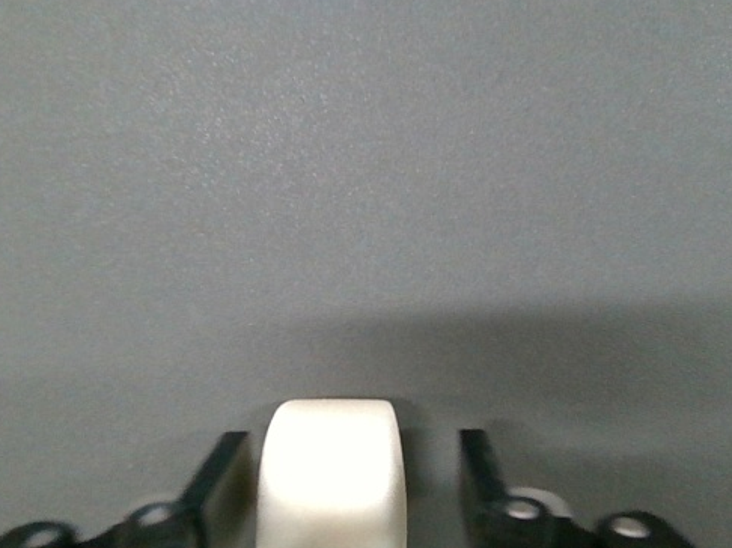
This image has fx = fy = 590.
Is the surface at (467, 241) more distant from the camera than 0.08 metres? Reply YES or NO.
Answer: YES
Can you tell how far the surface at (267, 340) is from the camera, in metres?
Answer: Depth: 0.173 metres.
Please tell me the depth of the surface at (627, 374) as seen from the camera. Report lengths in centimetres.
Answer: It's about 16.5 centimetres away.
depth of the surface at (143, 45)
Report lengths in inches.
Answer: About 6.6 inches from the camera.
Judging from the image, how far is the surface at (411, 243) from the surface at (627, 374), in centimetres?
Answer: It comes to 7.3 centimetres.
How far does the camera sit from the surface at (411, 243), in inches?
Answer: Looks like 6.6 inches.
